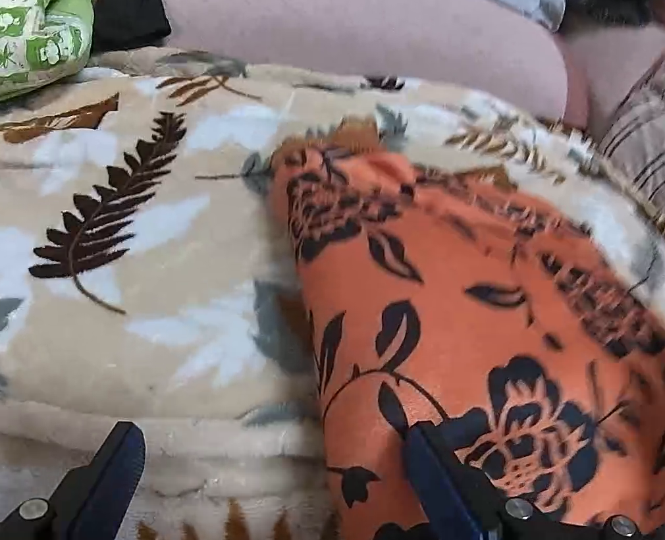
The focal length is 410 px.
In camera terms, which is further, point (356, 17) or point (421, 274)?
point (356, 17)

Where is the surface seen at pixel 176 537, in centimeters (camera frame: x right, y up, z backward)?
(-5.3, -9.4, -11.2)

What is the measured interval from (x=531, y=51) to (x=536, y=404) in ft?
2.03

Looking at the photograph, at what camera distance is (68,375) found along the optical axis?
14.7 centimetres

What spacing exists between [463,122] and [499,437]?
43.5 centimetres

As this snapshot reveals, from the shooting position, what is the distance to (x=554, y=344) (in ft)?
0.49

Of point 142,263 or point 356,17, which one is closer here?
point 142,263

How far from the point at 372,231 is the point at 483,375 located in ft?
0.26

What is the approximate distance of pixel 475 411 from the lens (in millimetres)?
121

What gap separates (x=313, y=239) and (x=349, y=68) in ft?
1.24

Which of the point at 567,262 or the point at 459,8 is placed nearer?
the point at 567,262

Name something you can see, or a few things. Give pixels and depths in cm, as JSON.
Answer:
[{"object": "leaf-patterned blanket", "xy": [21, 289], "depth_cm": 17.1}, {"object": "pink bolster", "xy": [337, 12], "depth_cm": 43.9}]

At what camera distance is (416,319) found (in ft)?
0.47

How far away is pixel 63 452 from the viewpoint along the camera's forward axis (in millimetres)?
118

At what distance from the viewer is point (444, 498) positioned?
0.08m

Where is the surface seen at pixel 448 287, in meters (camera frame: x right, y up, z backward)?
(0.046, -0.006, -0.156)

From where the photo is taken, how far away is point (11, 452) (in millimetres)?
110

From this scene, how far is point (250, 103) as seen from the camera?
1.233 feet
